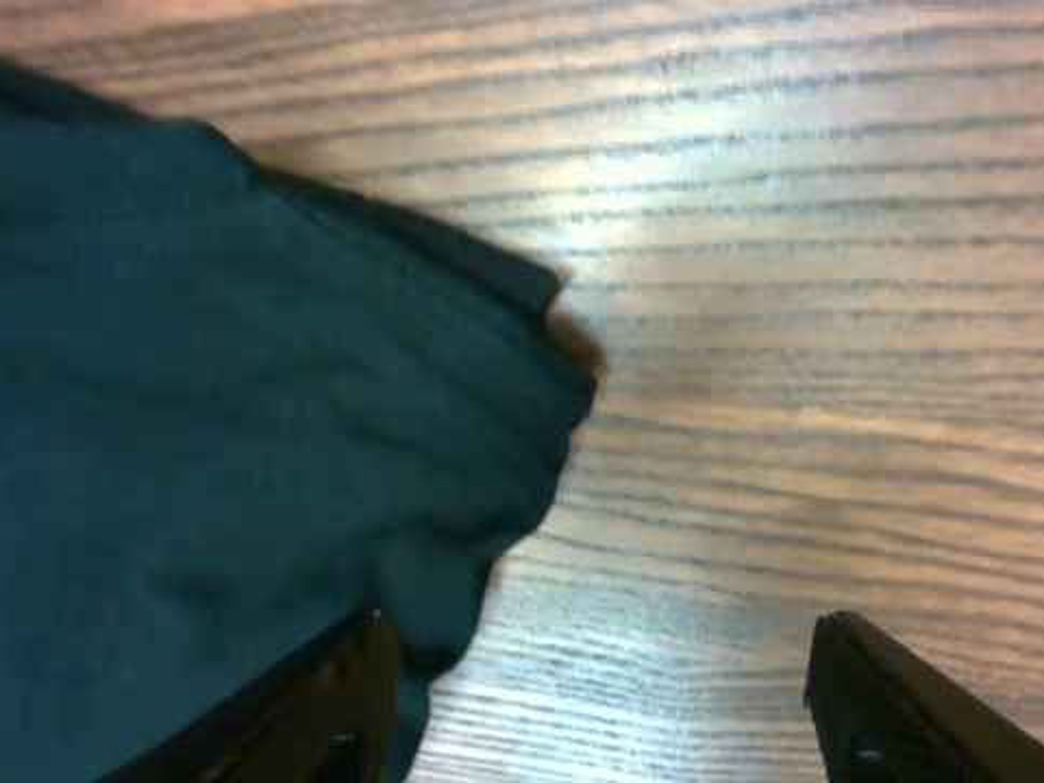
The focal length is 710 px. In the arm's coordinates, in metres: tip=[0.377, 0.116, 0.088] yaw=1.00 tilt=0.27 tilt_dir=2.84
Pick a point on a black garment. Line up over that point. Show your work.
Black garment: pixel (251, 394)
Where the gripper would land: (628, 459)
Gap right in the image ≈ -0.107 m
Gap up in the image ≈ 0.015 m
Image right, in the arm's axes = (cos(yaw), sin(yaw)) = (cos(1.00), sin(1.00)) = (0.540, 0.841)
Image up, in the arm's axes = (-sin(yaw), cos(yaw)) = (-0.841, 0.540)
Move = gap right · image right + gap up · image up = -0.107 · (0.540, 0.841) + 0.015 · (-0.841, 0.540) = (-0.070, -0.082) m
Goal = tip + move = (0.377, 0.116) + (-0.070, -0.082) = (0.307, 0.034) m
Distance to move = √((-0.070)² + (-0.082)²) = 0.108 m
Lined up before the move (within 0.02 m)? 0.108 ≥ 0.02, so no
